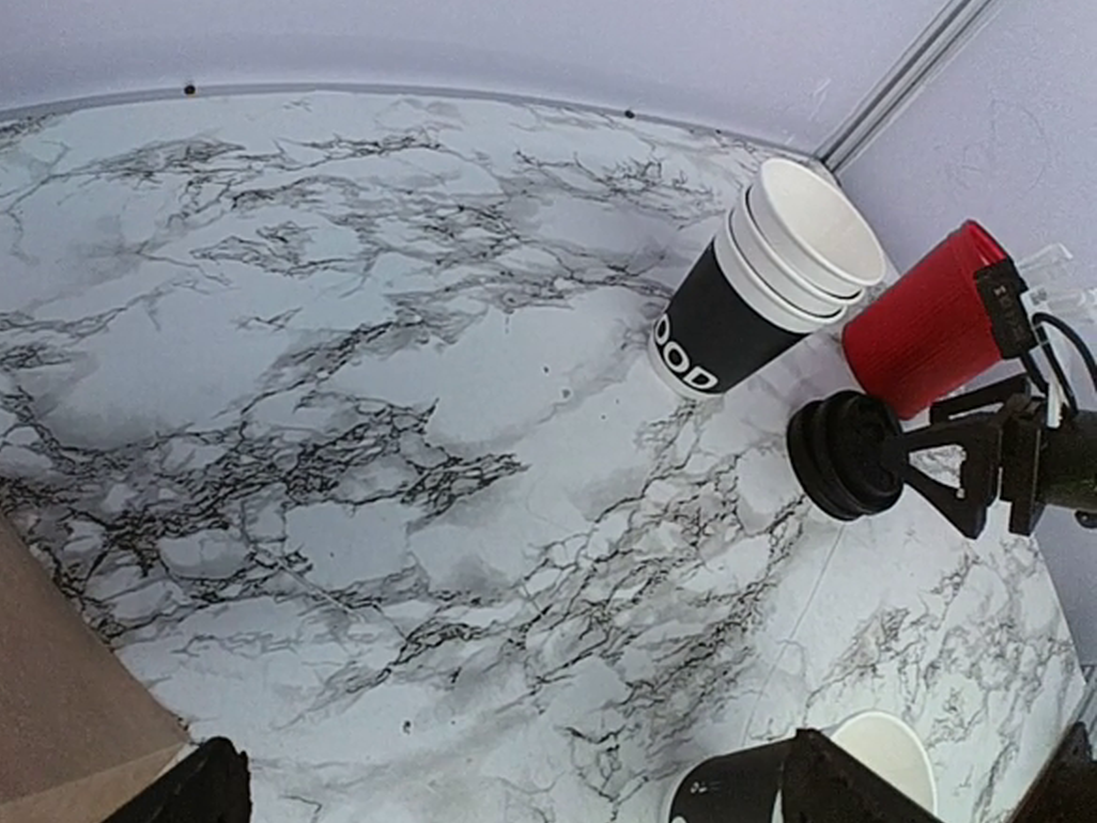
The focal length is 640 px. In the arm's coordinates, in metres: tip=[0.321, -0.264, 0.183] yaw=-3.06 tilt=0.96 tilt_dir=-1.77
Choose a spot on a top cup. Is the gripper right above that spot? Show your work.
Top cup: pixel (840, 239)
Where the gripper would land: (363, 760)
Gap right in the picture ~ 0.212 m
Gap up in the picture ~ 0.245 m
Picture right, in the arm's axes = (cos(yaw), sin(yaw)) = (cos(-3.06), sin(-3.06)) = (-0.997, -0.082)
Picture up, in the arm's axes = (-sin(yaw), cos(yaw)) = (0.082, -0.997)
Move = gap right * picture right + gap up * picture up = 0.212 * (-0.997, -0.082) + 0.245 * (0.082, -0.997) = (-0.191, -0.262) m
New position = tip + move = (0.321, -0.264) + (-0.191, -0.262) = (0.130, -0.526) m
Distance to move = sqrt((-0.191)**2 + (-0.262)**2) = 0.324 m
Lined up (within 0.02 m)? 0.324 >= 0.02, so no
